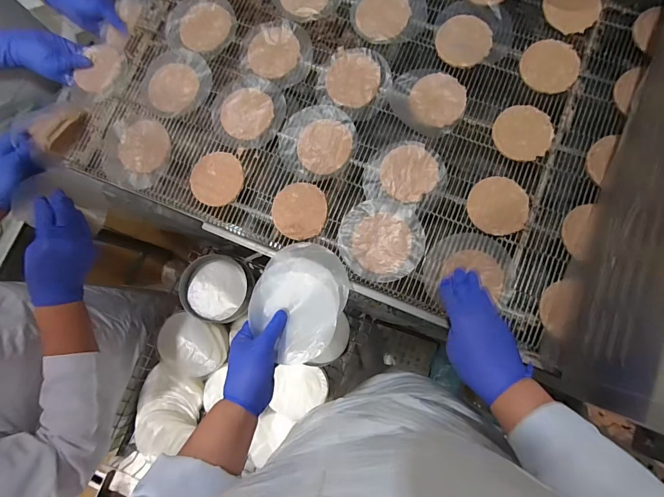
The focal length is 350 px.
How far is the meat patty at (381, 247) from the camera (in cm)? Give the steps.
Edge pixels: (381, 212), (381, 275)
Actual size ~ 9.3 cm
Size in pixels = 275 - 212 = 63 px
Depth = focal length * actual size / size in pixels = 350 * 9.3 / 63 = 51.7 cm
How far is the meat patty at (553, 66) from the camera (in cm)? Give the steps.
Edge pixels: (518, 66), (580, 66)
Actual size ~ 9.5 cm
Size in pixels = 580 - 518 = 62 px
Depth = focal length * actual size / size in pixels = 350 * 9.5 / 62 = 53.6 cm
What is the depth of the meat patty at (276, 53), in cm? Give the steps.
Edge pixels: (246, 54), (300, 54)
Actual size ~ 9.0 cm
Size in pixels = 300 - 246 = 54 px
Depth = focal length * actual size / size in pixels = 350 * 9.0 / 54 = 58.3 cm
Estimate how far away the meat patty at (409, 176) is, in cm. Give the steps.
Edge pixels: (379, 173), (440, 173)
Actual size ~ 9.1 cm
Size in pixels = 440 - 379 = 61 px
Depth = focal length * actual size / size in pixels = 350 * 9.1 / 61 = 52.2 cm
